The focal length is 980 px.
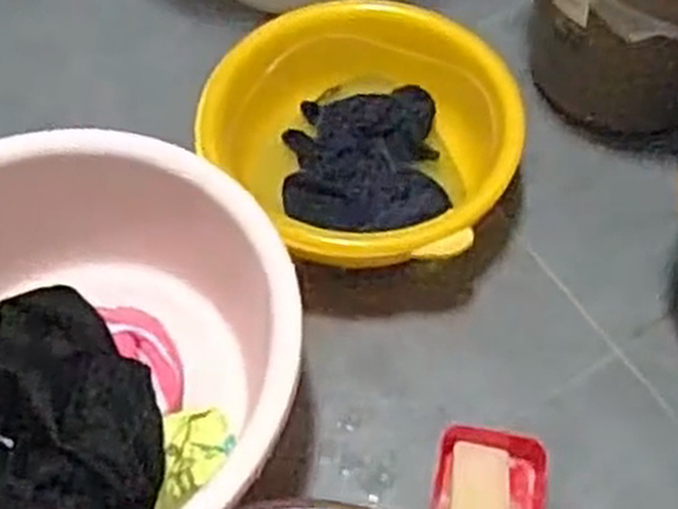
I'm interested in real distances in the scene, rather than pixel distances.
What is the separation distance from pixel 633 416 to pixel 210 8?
641 mm

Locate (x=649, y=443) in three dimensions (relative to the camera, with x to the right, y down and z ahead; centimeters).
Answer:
(26.6, 16.1, 85.2)

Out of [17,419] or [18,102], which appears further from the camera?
[18,102]

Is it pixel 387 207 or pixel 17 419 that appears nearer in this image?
pixel 17 419

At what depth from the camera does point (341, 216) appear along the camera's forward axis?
0.949 meters

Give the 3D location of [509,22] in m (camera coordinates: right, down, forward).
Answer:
(0.203, -0.275, 1.142)

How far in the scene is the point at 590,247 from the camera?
933 mm

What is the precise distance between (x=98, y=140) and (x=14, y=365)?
19.6 cm

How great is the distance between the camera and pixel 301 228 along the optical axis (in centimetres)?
86.7

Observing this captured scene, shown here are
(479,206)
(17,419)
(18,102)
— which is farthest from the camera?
(18,102)

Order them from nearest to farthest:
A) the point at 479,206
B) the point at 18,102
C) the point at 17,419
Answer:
the point at 17,419 → the point at 479,206 → the point at 18,102

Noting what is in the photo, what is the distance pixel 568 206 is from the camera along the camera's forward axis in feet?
3.136

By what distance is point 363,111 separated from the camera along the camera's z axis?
1.003 m

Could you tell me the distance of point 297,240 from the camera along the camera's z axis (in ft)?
2.829

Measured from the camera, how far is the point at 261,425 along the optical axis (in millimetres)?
712

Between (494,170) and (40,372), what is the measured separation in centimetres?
42.4

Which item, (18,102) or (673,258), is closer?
(673,258)

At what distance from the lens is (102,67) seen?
3.665ft

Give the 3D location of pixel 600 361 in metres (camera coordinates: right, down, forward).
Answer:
(0.234, 0.095, 0.887)

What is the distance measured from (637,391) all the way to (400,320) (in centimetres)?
21.8

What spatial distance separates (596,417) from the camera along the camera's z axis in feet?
2.824

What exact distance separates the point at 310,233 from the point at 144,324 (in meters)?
0.164

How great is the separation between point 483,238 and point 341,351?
17.7 centimetres
